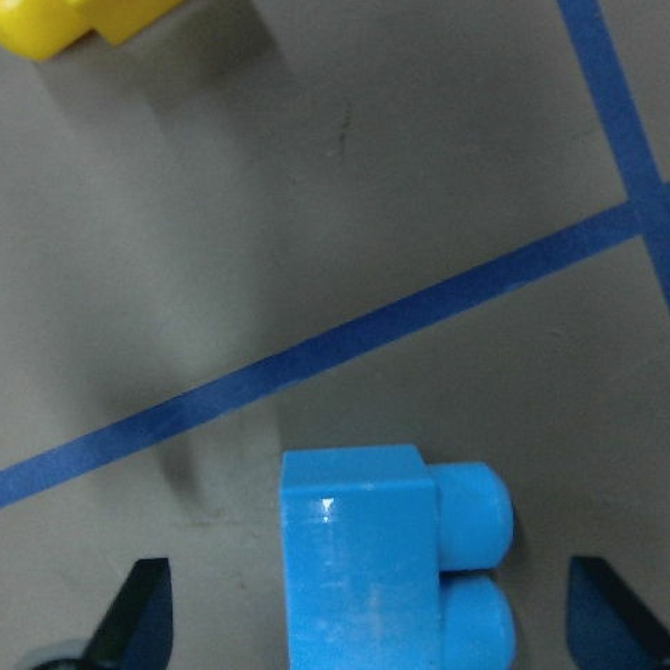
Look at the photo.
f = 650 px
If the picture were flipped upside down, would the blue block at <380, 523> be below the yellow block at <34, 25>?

no

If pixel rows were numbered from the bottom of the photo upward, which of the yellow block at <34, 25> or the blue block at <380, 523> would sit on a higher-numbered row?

the yellow block

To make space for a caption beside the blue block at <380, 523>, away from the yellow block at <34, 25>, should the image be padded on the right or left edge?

right

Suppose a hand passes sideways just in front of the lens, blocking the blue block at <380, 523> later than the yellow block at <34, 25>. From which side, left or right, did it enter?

left

